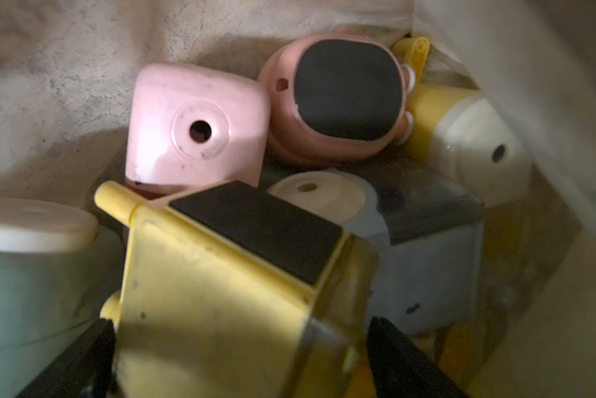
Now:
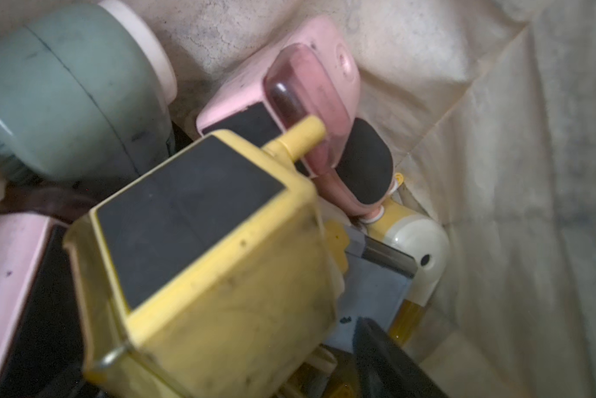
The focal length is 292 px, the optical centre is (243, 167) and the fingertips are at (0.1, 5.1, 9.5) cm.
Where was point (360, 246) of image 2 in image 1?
[383, 235]
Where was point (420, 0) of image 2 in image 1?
out of view
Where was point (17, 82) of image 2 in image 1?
out of view
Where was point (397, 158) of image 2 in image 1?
[406, 25]
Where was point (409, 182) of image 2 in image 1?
[437, 42]
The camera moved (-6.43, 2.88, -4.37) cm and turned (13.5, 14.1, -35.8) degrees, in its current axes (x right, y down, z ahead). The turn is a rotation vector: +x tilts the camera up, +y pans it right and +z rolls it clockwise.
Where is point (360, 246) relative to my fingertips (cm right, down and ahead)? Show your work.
In image 1: (383, 235)
Lens distortion: small
With the camera's turn undone = (383, 235) rotated by (-13.5, -14.1, 35.8) degrees = (228, 355)
Disparity in x = 228 - 360 = -132 px
Pixels from centre = 228 - 243 = -15 px
Depth = (focal length * move right - pixels from centre * move ahead) / disparity = (292 * (-6.43) - (-15) * (-4.37)) / (-132) = (-1877.56 - 65.55) / (-132) = -1943.11 / (-132) = 14.7 cm
Right of the camera ≈ 6.0 cm
Down from the camera ≈ 3.7 cm
From the fingertips = (right, down, depth) - fingertips = (6.0, 3.7, 14.7) - (0.1, 5.1, 9.5) = (5.9, -1.4, 5.2) cm
If I closed now, would that point be between the fingertips? no
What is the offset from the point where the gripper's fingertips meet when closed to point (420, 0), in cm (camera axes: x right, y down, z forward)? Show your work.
In image 1: out of view, so can't triangulate
Depth ≈ 13.0 cm
Right of the camera ≈ 7.9 cm
Down from the camera ≈ -7.0 cm
From the fingertips = (right, down, depth) - fingertips = (7.9, -7.0, 13.0) - (0.1, 5.1, 9.5) = (7.8, -12.1, 3.5) cm
If I closed now, would that point be between the fingertips? no
